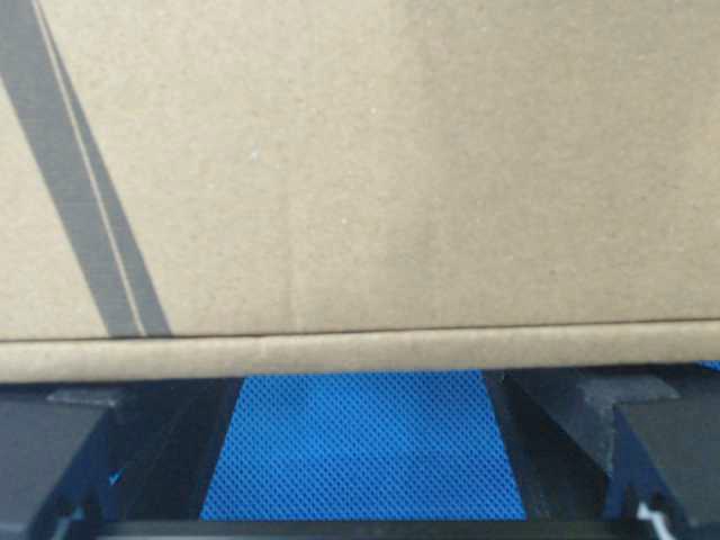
Comparing how far the spot at (x=230, y=98) and the spot at (x=443, y=468) are from the camera, the nearer is the spot at (x=230, y=98).
Between the spot at (x=478, y=509) and the spot at (x=146, y=244), the more distant from the lens is the spot at (x=478, y=509).
From the lens, the spot at (x=226, y=204) is about 8 cm away.
The spot at (x=248, y=344) appears at a camera distance of 9 cm.
Along the camera's viewing axis, the spot at (x=43, y=259) is 8 cm out.
